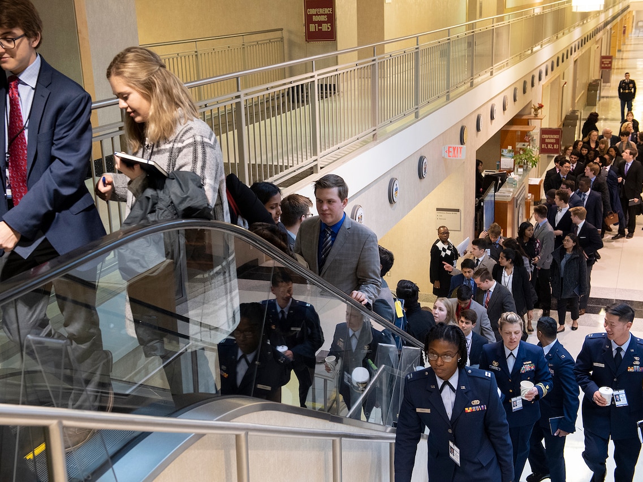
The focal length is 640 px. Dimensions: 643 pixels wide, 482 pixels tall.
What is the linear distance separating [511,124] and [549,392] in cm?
1721

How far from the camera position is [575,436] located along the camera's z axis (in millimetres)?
7208

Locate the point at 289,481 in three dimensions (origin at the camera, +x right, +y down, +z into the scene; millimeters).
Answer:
(-147, 1093, 2902)

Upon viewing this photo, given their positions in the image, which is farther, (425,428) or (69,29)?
(69,29)

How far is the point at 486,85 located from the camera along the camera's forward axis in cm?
1426

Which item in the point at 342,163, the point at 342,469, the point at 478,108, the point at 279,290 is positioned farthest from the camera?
the point at 478,108

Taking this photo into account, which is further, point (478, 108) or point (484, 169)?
point (484, 169)

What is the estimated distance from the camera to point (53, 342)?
1662 millimetres

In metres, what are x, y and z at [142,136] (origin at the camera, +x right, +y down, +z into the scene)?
(-0.75, -0.44, 2.66)

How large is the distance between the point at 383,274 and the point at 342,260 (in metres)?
1.73

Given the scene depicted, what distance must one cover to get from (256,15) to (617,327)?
970cm

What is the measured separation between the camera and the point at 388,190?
9414mm

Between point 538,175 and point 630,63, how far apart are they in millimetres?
40709

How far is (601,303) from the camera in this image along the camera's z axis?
11155mm

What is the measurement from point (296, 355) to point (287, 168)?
385cm

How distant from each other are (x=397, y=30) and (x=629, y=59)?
5319 centimetres

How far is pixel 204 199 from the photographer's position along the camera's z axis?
247 centimetres

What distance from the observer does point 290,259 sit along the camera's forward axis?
9.82 feet

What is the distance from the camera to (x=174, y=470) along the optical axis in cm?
201

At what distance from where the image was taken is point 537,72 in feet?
68.7

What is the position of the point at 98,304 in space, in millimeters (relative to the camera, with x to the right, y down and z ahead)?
(-653, 187, 1862)

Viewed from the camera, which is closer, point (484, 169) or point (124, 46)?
point (124, 46)

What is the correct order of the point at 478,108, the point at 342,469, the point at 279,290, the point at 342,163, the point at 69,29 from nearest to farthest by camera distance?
the point at 279,290, the point at 342,469, the point at 69,29, the point at 342,163, the point at 478,108
